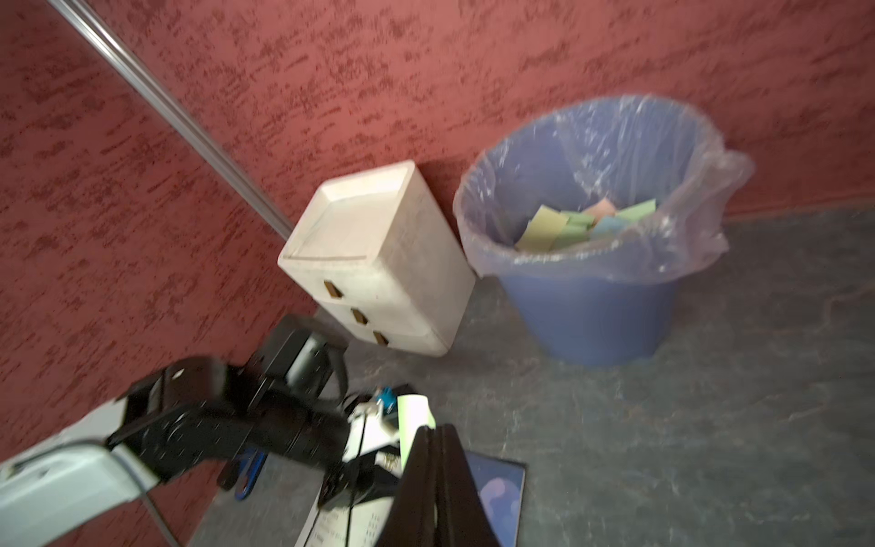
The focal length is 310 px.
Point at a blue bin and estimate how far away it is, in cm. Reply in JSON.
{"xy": [630, 149], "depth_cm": 38.0}
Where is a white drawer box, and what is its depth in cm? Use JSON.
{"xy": [372, 253], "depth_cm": 44.7}
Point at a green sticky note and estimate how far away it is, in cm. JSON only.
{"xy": [548, 221], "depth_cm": 46.1}
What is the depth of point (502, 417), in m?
0.468
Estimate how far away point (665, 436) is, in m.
0.369
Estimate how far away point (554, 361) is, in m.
0.485
